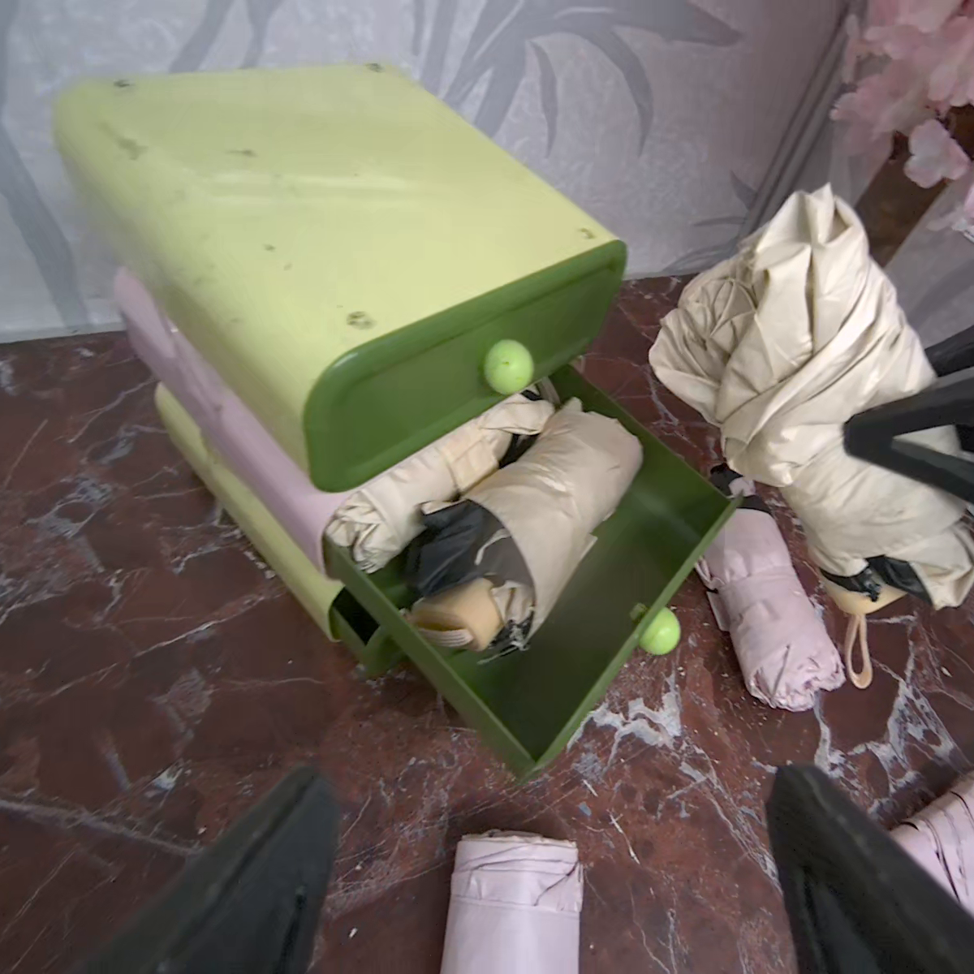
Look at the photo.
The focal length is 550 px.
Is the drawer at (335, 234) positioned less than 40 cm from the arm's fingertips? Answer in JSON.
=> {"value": true}
